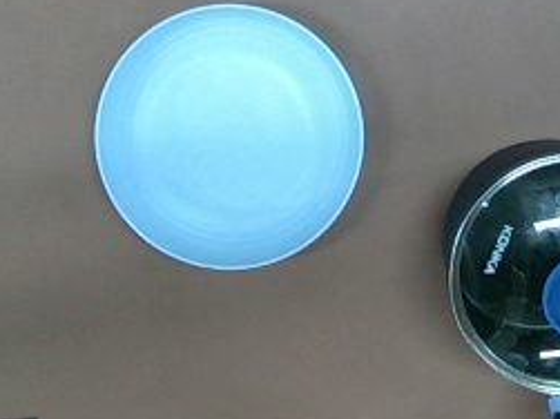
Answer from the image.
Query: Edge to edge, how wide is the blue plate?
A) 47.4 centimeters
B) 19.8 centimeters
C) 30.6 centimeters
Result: B) 19.8 centimeters
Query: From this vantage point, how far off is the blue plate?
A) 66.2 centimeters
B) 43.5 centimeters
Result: A) 66.2 centimeters
